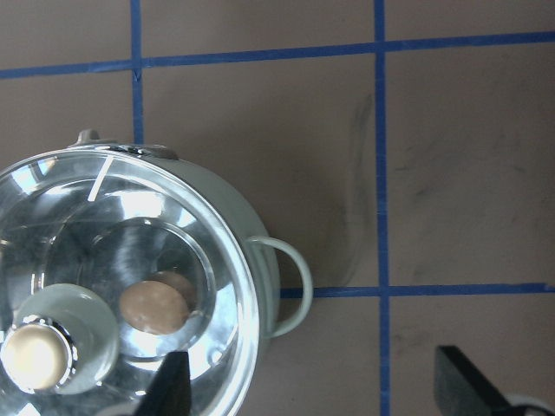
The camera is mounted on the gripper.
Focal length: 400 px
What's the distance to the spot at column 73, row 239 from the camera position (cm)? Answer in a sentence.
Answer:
The camera is separated from the spot at column 73, row 239 by 33.8 cm.
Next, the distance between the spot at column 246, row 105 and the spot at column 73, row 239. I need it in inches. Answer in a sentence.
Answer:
A straight line from the spot at column 246, row 105 to the spot at column 73, row 239 would be 7.9 in long.
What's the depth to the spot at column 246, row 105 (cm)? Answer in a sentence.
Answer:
Seen from the camera, the spot at column 246, row 105 lies at a depth of 39.8 cm.
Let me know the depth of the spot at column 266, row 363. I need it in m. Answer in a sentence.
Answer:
The spot at column 266, row 363 lies at roughly 0.405 m from the camera.
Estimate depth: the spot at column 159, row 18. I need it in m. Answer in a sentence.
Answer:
The spot at column 159, row 18 is at a depth of 0.402 m.
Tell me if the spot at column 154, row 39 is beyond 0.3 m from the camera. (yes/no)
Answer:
Yes.
